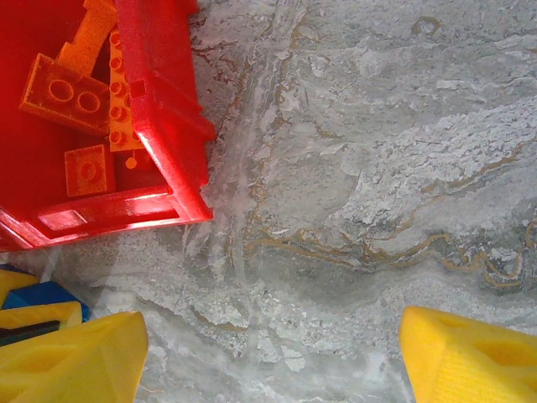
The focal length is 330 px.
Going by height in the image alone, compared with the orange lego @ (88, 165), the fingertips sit lower.
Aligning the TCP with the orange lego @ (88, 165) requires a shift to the left.
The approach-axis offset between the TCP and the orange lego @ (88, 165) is 0.139 m.
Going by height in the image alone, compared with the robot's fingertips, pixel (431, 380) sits lower.
